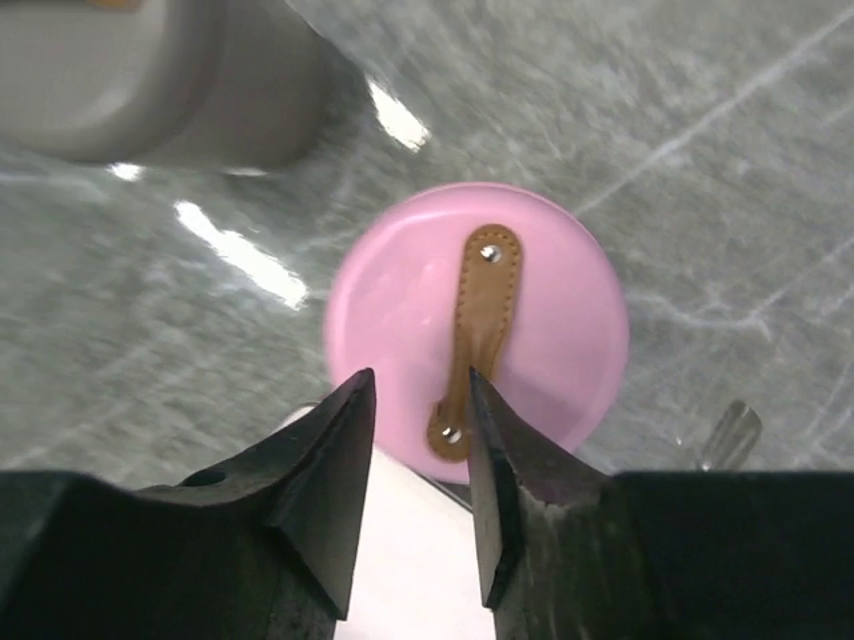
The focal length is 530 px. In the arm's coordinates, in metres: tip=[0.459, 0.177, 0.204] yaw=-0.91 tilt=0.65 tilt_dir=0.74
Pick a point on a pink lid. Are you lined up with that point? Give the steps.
Pink lid: pixel (390, 314)
Spot straight below the gripper: (427, 351)
Gap right in the picture ≈ -0.013 m
Gap up in the picture ≈ 0.013 m
Picture right, in the arm's axes = (cos(yaw), sin(yaw)) = (cos(-0.91), sin(-0.91)) = (0.614, -0.790)
Picture up, in the arm's axes = (-sin(yaw), cos(yaw)) = (0.790, 0.614)
Move = gap right × picture right + gap up × picture up = -0.013 × (0.614, -0.790) + 0.013 × (0.790, 0.614) = (0.002, 0.018) m
Target = tip + move = (0.459, 0.177) + (0.002, 0.018) = (0.461, 0.195) m
Length of the move = √(0.002² + 0.018²) = 0.018 m
Lined up (within 0.02 m)? 0.018 < 0.02, so yes
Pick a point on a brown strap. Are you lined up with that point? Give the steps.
Brown strap: pixel (494, 247)
Spot straight below the gripper: (427, 351)
Gap right in the picture ≈ 0.021 m
Gap up in the picture ≈ 0.035 m
Picture right, in the arm's axes = (cos(yaw), sin(yaw)) = (cos(-0.91), sin(-0.91)) = (0.614, -0.790)
Picture up, in the arm's axes = (-sin(yaw), cos(yaw)) = (0.790, 0.614)
Move = gap right × picture right + gap up × picture up = 0.021 × (0.614, -0.790) + 0.035 × (0.790, 0.614) = (0.041, 0.005) m
Target = tip + move = (0.459, 0.177) + (0.041, 0.005) = (0.500, 0.182) m
Length of the move = √(0.041² + 0.005²) = 0.041 m
Lined up (within 0.02 m)? 0.041 ≥ 0.02, so no
